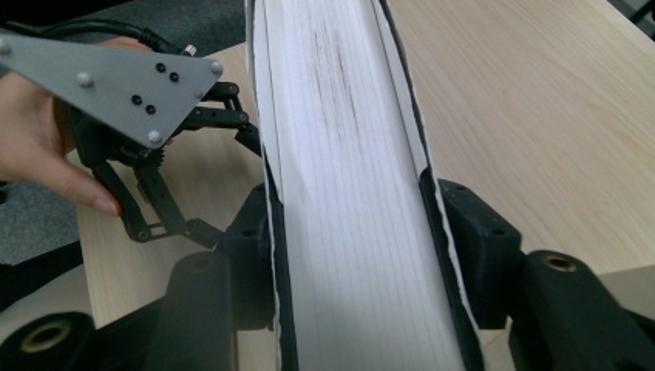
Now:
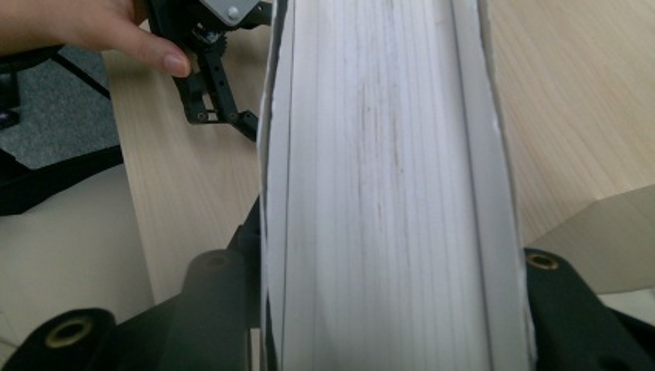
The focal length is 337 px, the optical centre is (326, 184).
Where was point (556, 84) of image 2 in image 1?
[509, 164]
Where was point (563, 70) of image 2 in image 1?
[513, 150]
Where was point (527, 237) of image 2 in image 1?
hidden
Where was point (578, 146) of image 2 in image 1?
[536, 225]
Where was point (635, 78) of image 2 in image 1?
[581, 153]
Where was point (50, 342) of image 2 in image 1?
on the gripper
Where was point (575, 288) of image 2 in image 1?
on the gripper
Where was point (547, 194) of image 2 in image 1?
hidden
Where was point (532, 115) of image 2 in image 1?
[488, 197]
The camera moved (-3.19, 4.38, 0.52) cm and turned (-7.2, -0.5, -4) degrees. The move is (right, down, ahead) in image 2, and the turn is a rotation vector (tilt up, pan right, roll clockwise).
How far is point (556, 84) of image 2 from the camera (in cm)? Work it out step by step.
In image 1: (509, 164)
Lens distortion: small
Corrected for the turn = (509, 164) rotated by (7.2, 0.5, 4) degrees = (518, 134)
Shift in y = 134 − 84 = 50 px
Pixels from centre = 134 − 184 = -50 px
Depth = (focal length × move down − pixels from centre × move ahead) / shift = (337 × 4.38 − (-50) × 0.52) / 50 = (1476.06 − (-26)) / 50 = 1502.06 / 50 = 30.0 cm
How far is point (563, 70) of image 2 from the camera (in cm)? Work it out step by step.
In image 1: (513, 150)
Lens distortion: small
Corrected for the turn = (513, 150) rotated by (7.2, 0.5, 4) degrees = (524, 120)
Shift in y = 120 − 70 = 50 px
Pixels from centre = 120 − 184 = -64 px
Depth = (focal length × move down − pixels from centre × move ahead) / shift = (337 × 4.38 − (-64) × 0.52) / 50 = (1476.06 − (-33.28)) / 50 = 1509.34 / 50 = 30.2 cm
